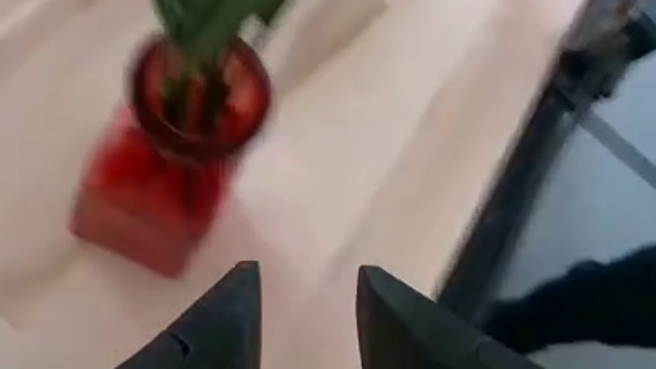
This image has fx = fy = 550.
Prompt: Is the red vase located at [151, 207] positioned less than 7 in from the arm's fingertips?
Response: Yes.

